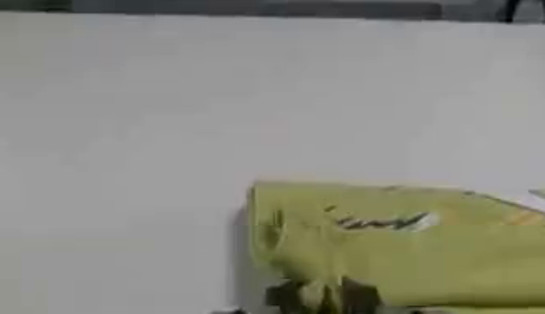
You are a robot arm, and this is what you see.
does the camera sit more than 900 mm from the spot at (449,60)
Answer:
No.
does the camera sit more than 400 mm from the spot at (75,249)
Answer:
No.
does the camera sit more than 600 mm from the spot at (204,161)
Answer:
No.
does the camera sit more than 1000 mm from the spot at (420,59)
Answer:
No.
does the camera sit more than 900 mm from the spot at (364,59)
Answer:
No.
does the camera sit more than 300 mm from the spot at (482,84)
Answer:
Yes.
